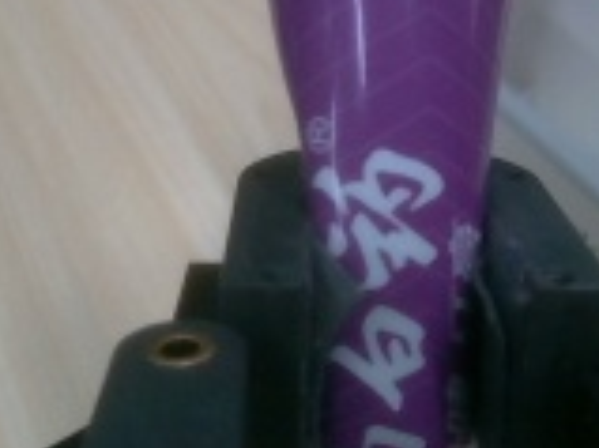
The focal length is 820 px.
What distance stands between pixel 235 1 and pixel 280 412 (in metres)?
0.326

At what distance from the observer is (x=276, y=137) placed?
326mm

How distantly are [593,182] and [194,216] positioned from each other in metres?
0.172

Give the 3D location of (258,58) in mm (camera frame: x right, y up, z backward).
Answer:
(-18, 72, -352)

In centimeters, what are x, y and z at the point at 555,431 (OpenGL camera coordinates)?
(2.3, -1.9, -7.6)

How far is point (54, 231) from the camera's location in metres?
0.304

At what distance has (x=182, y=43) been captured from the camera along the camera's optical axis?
1.186 feet

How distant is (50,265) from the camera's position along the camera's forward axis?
11.61 inches

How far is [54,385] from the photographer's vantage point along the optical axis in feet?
0.879

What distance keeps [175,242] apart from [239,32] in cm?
11.5

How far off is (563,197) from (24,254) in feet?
0.655

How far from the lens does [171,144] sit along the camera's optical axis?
326mm

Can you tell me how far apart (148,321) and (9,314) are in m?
0.049

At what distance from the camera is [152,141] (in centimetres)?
32.8

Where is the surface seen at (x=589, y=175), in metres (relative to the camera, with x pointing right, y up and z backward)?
(0.058, 0.010, -0.164)

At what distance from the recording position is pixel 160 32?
1.203 feet

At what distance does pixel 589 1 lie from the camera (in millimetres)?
232
